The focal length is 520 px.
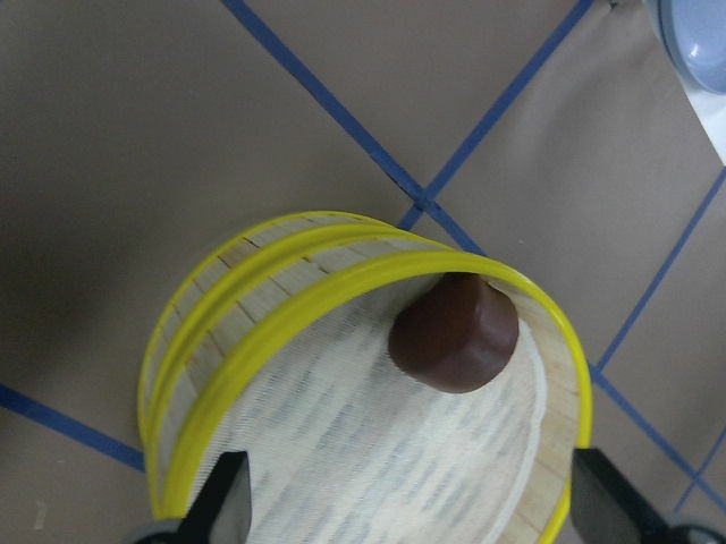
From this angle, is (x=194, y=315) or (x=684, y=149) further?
(x=684, y=149)

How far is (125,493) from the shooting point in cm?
31.0

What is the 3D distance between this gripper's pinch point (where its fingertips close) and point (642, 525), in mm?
69

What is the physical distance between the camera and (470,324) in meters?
0.246

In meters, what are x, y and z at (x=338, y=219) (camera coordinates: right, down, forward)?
(-0.017, -0.030, 0.307)

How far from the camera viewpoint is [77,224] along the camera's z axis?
0.273m

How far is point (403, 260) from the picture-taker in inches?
8.57

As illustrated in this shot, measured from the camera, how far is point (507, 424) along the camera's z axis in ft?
1.012

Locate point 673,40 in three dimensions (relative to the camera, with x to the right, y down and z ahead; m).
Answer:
(0.259, -0.196, 0.444)

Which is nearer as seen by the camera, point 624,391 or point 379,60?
point 379,60

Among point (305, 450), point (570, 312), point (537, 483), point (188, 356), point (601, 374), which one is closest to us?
point (188, 356)

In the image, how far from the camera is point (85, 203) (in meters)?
0.272

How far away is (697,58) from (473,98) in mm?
257

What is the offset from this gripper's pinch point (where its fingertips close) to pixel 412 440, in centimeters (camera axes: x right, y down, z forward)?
(1.2, 3.4, 12.6)

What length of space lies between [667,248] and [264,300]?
413mm

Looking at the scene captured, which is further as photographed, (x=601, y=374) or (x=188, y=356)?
(x=601, y=374)

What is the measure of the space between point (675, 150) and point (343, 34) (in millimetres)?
322

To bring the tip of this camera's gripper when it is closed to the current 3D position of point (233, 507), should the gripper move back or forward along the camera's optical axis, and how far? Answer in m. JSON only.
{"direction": "back", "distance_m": 0.032}

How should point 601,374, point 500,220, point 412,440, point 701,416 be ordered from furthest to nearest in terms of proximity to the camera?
point 701,416 → point 601,374 → point 500,220 → point 412,440

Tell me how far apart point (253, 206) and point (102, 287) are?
93 mm

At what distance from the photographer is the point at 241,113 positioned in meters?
0.297

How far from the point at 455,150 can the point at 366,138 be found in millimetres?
68

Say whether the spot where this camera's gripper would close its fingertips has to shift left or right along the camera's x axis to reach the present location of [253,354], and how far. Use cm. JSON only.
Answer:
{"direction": "left", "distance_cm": 5.5}

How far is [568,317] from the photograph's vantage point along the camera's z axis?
444 millimetres

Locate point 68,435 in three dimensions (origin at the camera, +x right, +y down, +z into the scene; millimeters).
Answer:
(-166, 92, 290)

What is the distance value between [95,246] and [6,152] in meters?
0.060

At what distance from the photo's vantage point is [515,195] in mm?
393
